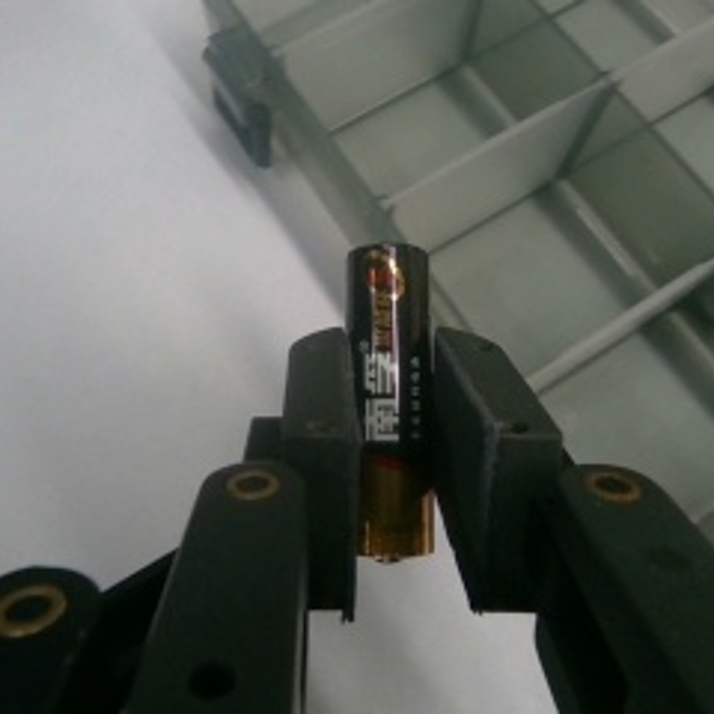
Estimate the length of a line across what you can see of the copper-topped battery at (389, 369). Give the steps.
Real span ≈ 4.6 cm
Endpoints: (388, 245), (393, 560)
Apparent span = √((393 − 388)² + (560 − 245)²) = 315 px
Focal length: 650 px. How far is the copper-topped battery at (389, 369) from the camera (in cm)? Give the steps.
Depth = focal length × real span / apparent span = 650 × 4.6 / 315 = 9.5 cm
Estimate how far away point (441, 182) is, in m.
0.146
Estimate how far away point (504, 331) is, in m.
0.176
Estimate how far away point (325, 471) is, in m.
0.074
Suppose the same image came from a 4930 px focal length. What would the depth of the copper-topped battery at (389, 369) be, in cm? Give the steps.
Depth = focal length × real span / apparent span = 4930 × 4.6 / 315 = 72.0 cm
